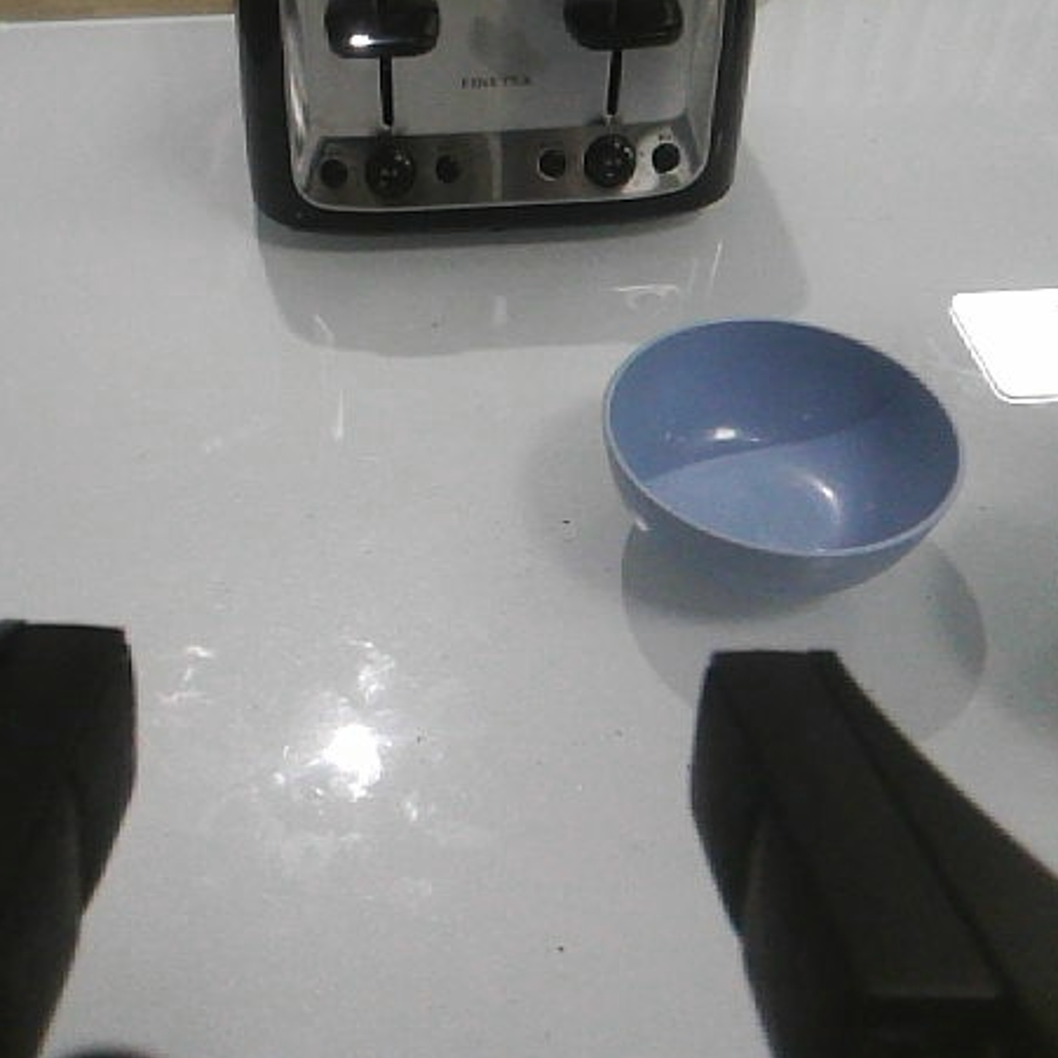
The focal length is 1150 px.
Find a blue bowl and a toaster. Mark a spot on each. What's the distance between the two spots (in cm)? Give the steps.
Blue bowl: pixel (777, 449), depth ≈ 50.4 cm
Toaster: pixel (435, 80), depth ≈ 58.0 cm
Offset in the image plane ≈ 23.8 cm
Depth offset = 58.0 - 50.4 = 7.6 cm
Straight-line distance = √(offset in the image plane² + depth offset²) = √(23.8² + 7.6²) = 25.0 cm
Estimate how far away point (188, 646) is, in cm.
45.1
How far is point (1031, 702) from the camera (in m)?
0.422
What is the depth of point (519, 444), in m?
0.528
